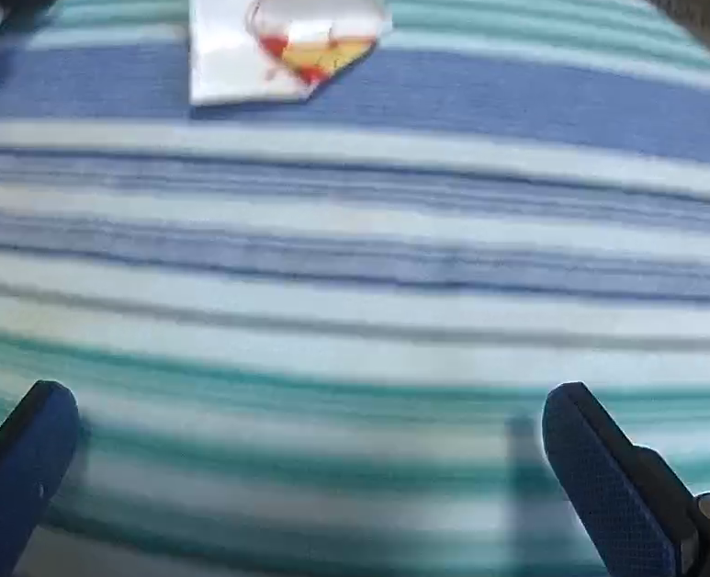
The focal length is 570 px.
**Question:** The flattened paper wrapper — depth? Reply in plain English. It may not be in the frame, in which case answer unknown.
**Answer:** The flattened paper wrapper sits about 0.195 m away.

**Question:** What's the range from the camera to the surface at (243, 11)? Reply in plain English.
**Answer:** 0.192 m.

